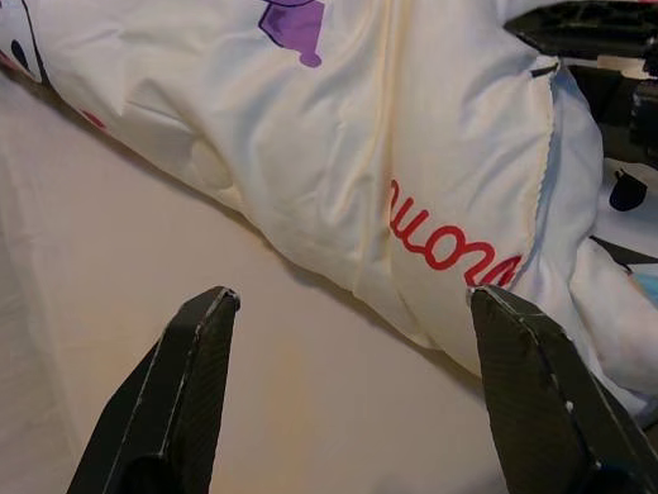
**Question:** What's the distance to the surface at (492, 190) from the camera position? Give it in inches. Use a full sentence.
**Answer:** From the lens, the surface at (492, 190) is about 9.3 inches away.

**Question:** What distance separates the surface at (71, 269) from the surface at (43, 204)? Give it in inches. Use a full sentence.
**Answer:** The 3D distance between the surface at (71, 269) and the surface at (43, 204) comes to 2.6 inches.

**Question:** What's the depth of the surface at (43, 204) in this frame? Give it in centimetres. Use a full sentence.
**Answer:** The camera sees the surface at (43, 204) at a depth of 38.7 centimetres.

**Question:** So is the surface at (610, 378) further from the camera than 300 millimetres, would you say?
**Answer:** No

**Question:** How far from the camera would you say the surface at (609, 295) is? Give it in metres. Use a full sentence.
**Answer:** Along the camera's viewing axis, the surface at (609, 295) is 0.228 metres out.

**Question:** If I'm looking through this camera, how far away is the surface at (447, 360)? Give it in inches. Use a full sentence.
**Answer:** The surface at (447, 360) lies at roughly 12.5 inches from the camera.

